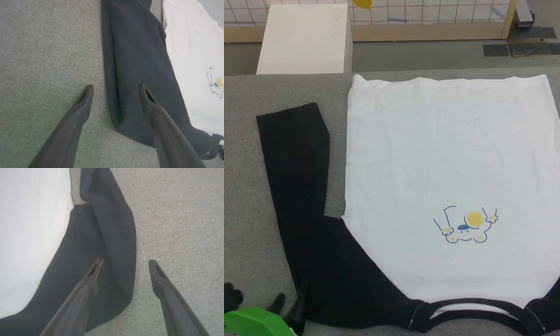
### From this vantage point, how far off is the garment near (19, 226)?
About 17.1cm

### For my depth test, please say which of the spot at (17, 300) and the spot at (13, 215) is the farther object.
The spot at (13, 215)

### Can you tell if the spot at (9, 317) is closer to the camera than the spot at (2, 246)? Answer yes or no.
Yes

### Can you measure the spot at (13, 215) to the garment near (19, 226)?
About 2.6cm

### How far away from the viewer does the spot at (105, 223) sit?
About 16.1cm

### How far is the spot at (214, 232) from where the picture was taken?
About 15.0cm

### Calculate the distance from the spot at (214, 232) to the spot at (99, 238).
About 16.4cm

